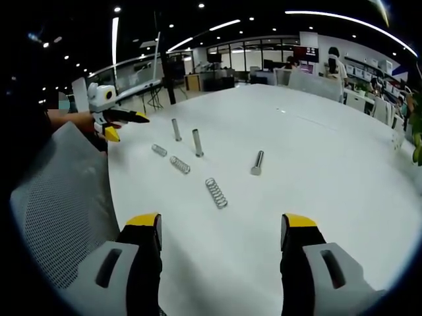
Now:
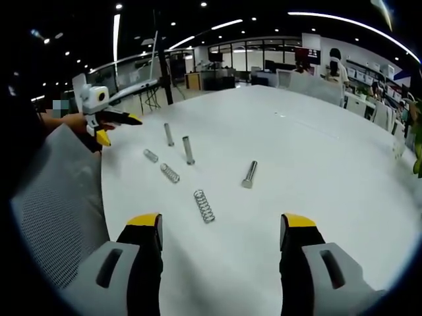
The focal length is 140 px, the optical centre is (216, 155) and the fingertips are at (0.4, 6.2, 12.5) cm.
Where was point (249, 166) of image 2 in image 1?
[257, 156]
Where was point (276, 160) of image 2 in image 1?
[281, 151]
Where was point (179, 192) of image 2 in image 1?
[189, 182]
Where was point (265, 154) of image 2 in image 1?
[270, 145]
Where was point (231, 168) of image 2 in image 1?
[239, 158]
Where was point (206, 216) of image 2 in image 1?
[219, 202]
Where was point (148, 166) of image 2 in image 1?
[157, 160]
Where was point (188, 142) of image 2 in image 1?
[198, 135]
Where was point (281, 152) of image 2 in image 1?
[285, 143]
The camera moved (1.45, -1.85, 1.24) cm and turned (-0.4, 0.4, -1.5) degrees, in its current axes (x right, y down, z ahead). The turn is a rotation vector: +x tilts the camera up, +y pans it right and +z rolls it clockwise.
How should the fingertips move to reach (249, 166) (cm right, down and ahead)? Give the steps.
In image 1: (257, 156)
Lens distortion: small
Corrected for the turn = (257, 156) rotated by (0.4, -0.4, 1.5) degrees = (256, 156)
Disparity in y = 156 - 166 = -10 px
Pixels from centre = 156 - 155 = 1 px
Depth = (focal length * move down - pixels from centre * move ahead) / disparity = (140 * (-1.85) - 1 * 1.24) / (-10) = (-259 - 1.24) / (-10) = -260.24 / (-10) = 26.0 cm
Right of the camera ≈ 6.3 cm
Down from the camera ≈ 2.2 cm
From the fingertips = (right, down, depth) - fingertips = (6.3, 2.2, 26.0) - (0.4, 6.2, 12.5) = (5.9, -4.0, 13.5) cm
Between the fingers? no
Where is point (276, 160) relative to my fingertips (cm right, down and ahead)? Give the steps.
In image 1: (281, 151)
Lens distortion: small
Corrected for the turn = (281, 151) rotated by (0.4, -0.4, 1.5) degrees = (280, 152)
Disparity in y = 152 - 160 = -8 px, too small to triangulate
Estimated depth ≈ 26.3 cm
Right of the camera ≈ 12.0 cm
Down from the camera ≈ 1.2 cm
From the fingertips = (right, down, depth) - fingertips = (12.0, 1.2, 26.3) - (0.4, 6.2, 12.5) = (11.6, -5.0, 13.8) cm
Between the fingers? no
